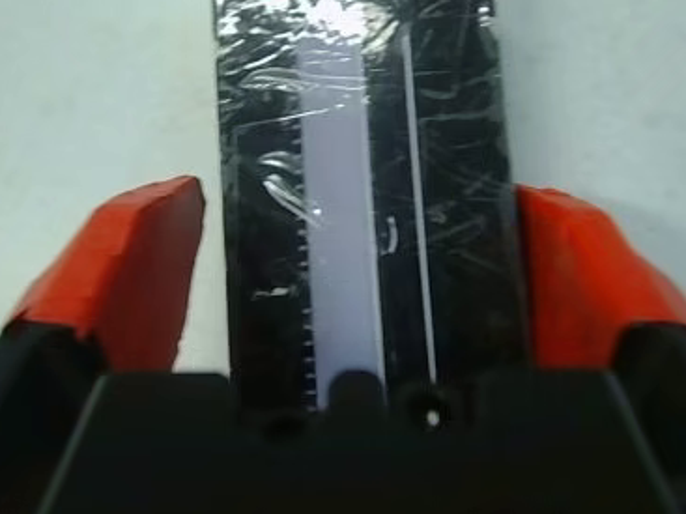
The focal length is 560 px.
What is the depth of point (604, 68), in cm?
14.6
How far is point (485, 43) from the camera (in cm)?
11.2
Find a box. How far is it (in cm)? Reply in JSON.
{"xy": [372, 240], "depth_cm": 11.0}
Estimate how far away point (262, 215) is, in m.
0.114
